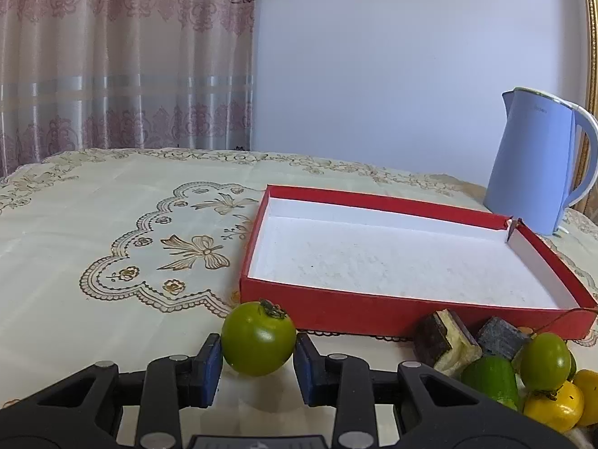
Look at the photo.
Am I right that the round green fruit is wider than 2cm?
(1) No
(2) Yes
2

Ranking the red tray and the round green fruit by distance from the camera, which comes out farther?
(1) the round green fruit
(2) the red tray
2

